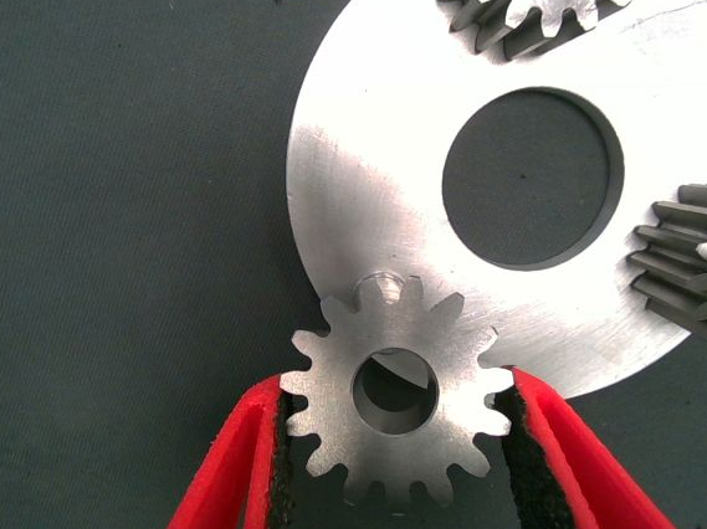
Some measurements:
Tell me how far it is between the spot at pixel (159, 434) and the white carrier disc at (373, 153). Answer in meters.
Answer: About 0.12 m.
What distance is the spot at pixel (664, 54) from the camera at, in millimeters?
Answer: About 127 mm.
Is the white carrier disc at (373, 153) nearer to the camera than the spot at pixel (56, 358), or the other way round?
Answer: The white carrier disc at (373, 153).
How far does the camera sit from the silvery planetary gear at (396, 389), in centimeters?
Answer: About 14 cm.
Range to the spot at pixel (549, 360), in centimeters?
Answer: About 15 cm.
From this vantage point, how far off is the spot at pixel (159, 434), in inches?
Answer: About 6 in.
